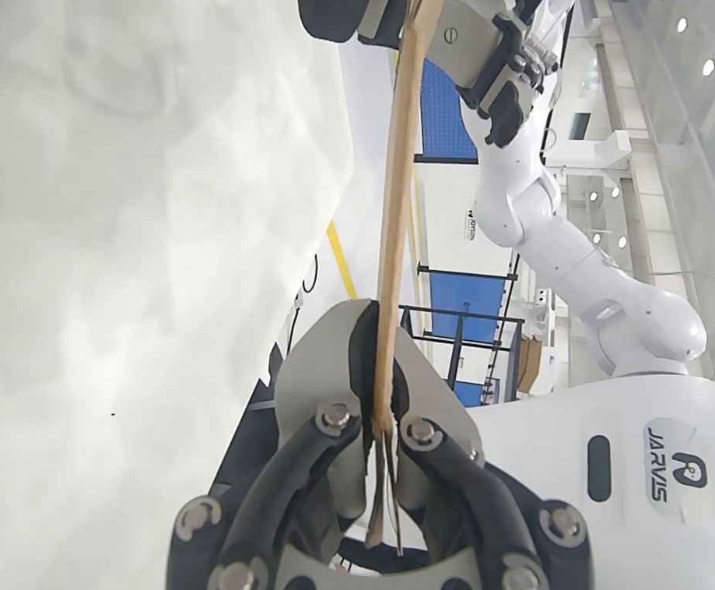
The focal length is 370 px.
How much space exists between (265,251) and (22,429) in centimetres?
29.6

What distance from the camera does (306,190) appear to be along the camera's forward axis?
55.2 cm

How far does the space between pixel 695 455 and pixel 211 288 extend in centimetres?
49.9

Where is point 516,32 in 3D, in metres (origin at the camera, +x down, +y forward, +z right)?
(-0.150, 0.215, 0.091)

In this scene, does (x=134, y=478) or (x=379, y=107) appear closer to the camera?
(x=134, y=478)

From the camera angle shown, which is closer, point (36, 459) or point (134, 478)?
point (36, 459)

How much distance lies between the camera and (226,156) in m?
0.373

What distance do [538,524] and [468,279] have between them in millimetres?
4428

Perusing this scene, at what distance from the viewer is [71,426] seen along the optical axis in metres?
0.238

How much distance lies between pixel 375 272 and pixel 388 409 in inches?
113.60

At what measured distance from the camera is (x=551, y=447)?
0.402 m

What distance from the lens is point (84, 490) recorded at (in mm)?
246

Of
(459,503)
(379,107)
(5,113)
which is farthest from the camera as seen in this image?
(379,107)

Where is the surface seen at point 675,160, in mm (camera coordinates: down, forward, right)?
(-1742, 4513, 4060)

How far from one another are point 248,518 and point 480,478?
46 mm

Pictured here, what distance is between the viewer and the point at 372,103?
8.429 ft

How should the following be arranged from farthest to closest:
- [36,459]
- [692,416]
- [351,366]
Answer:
[692,416] > [36,459] > [351,366]

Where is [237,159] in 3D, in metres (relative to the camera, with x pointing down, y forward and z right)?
(-0.134, 0.390, -0.119)

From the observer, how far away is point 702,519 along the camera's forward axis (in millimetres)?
283

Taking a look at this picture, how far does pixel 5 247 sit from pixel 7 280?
1.7 centimetres

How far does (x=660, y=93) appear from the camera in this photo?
4769mm

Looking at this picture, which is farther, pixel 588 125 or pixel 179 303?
pixel 588 125

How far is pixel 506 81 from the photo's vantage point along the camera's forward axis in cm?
22.6
